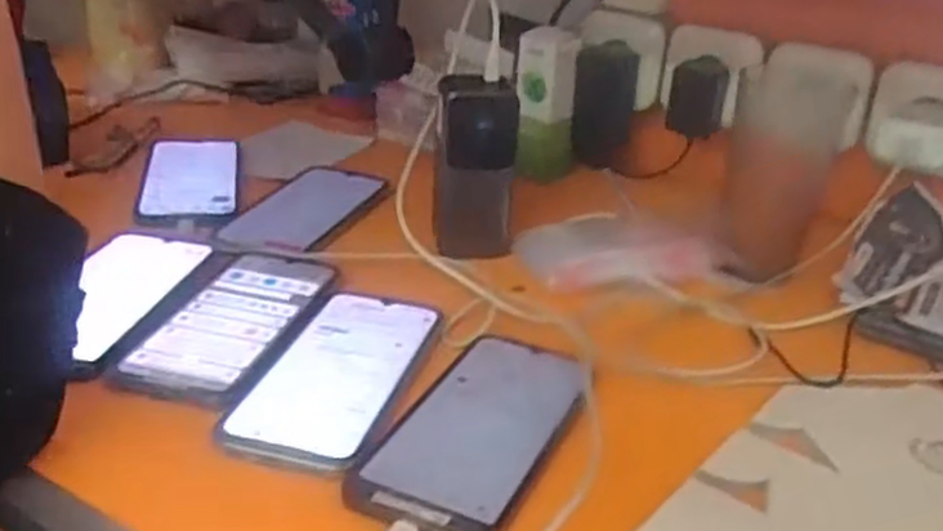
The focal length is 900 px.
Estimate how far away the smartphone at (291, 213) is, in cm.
74.3
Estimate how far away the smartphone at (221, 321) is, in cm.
57.5
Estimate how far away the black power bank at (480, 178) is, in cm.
68.0
